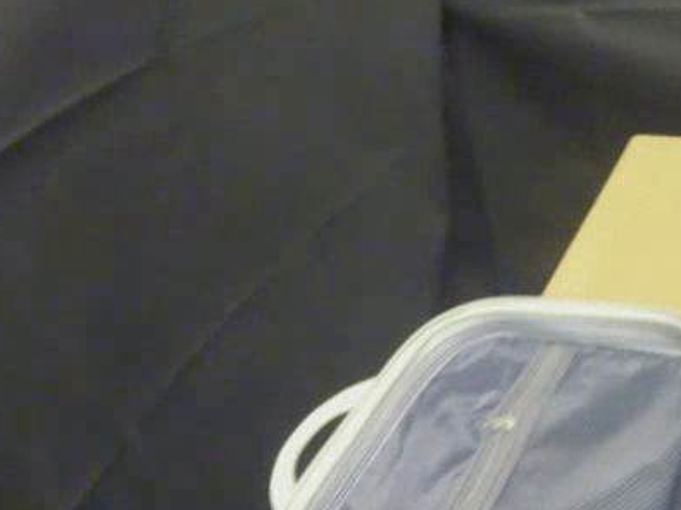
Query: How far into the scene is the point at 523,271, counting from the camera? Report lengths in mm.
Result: 1274
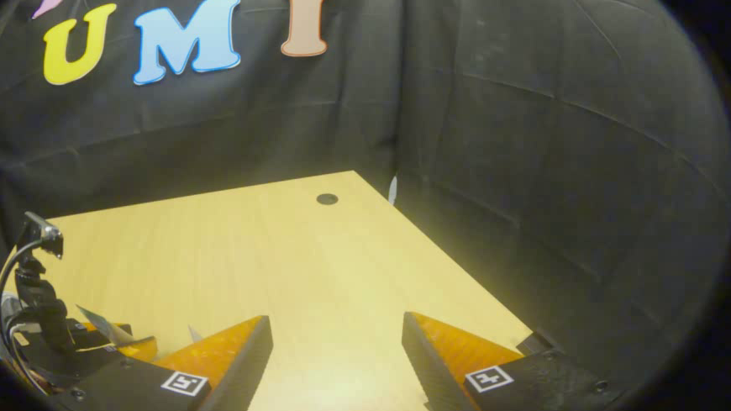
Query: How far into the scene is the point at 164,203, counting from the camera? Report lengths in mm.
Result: 564
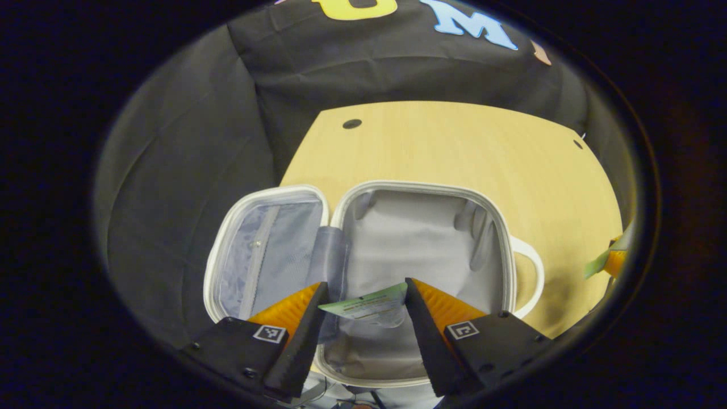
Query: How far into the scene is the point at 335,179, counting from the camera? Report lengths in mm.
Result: 400
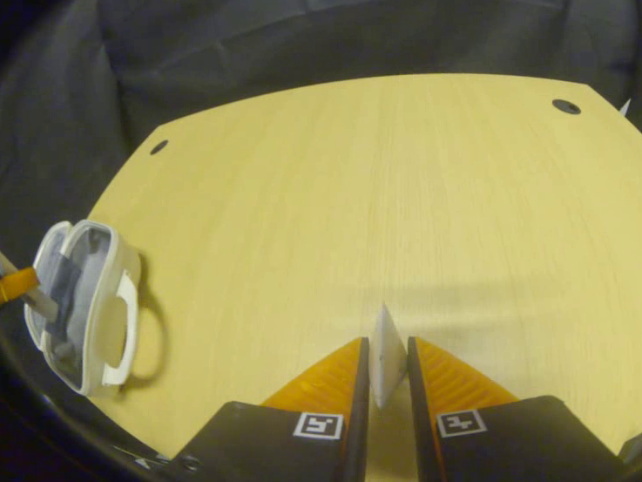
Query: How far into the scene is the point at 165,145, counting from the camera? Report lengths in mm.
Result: 602
